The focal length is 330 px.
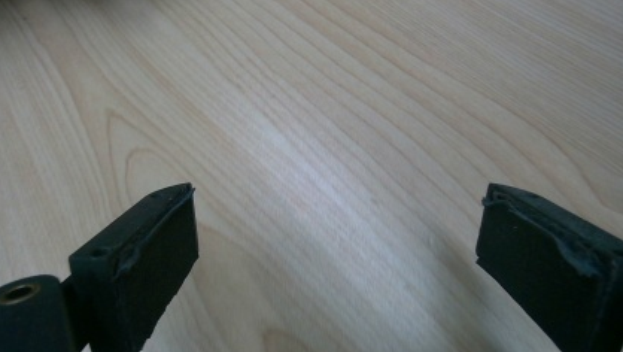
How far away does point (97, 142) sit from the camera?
0.15 meters

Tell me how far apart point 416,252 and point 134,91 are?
15.4 centimetres

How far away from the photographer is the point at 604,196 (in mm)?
118

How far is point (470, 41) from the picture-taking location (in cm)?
16.0

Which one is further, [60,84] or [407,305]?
[60,84]

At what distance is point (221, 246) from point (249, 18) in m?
0.13

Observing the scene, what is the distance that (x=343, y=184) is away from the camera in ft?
0.42

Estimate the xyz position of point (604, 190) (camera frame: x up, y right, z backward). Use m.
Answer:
(-0.005, 0.107, -0.119)

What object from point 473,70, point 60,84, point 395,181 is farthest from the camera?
point 60,84

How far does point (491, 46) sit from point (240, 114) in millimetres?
125

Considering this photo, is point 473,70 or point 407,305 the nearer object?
point 407,305

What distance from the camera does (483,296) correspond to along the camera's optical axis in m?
0.11

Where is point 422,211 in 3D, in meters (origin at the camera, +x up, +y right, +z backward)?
(-0.013, 0.041, -0.121)

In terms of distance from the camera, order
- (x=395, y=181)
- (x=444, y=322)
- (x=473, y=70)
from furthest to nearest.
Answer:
(x=473, y=70)
(x=395, y=181)
(x=444, y=322)

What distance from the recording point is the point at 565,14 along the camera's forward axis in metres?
0.16

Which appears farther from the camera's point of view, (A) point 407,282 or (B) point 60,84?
(B) point 60,84

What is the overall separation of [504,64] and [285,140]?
0.11 meters

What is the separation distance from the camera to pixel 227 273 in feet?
0.38

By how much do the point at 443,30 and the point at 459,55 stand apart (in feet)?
0.06

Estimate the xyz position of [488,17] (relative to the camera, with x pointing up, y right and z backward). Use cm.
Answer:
(8.2, 9.1, -16.7)

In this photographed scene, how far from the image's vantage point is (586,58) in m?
0.15

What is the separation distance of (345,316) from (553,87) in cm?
13.3

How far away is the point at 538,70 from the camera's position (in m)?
0.15
